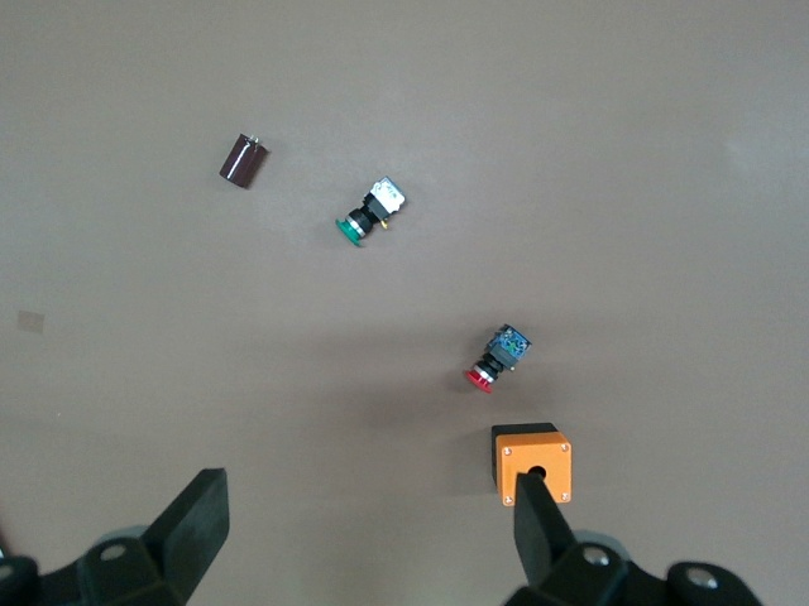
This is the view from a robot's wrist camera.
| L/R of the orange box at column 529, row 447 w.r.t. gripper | Right |
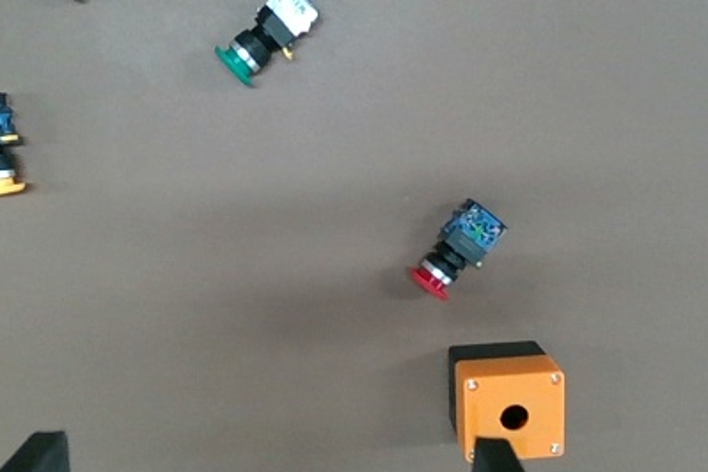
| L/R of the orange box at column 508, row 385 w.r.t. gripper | Right |
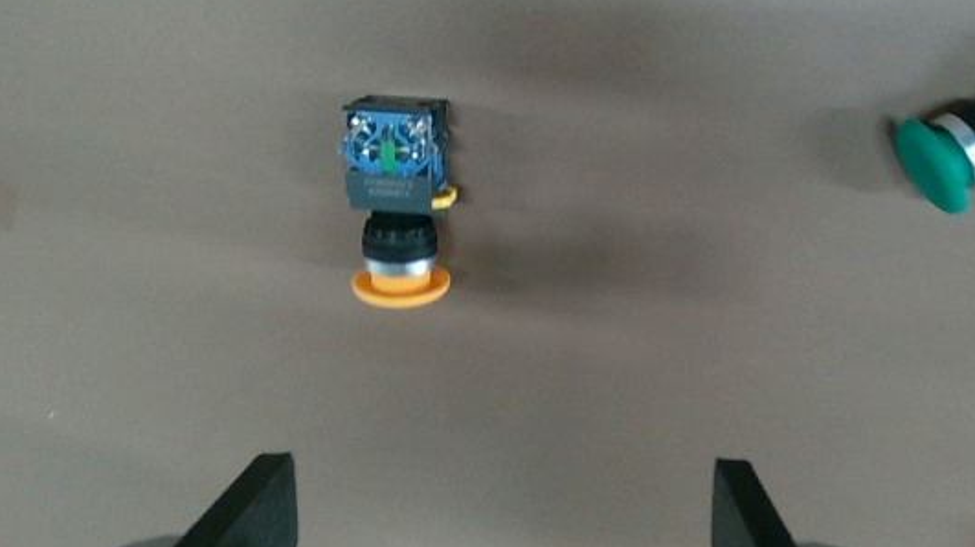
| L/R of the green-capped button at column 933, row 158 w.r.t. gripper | Right |
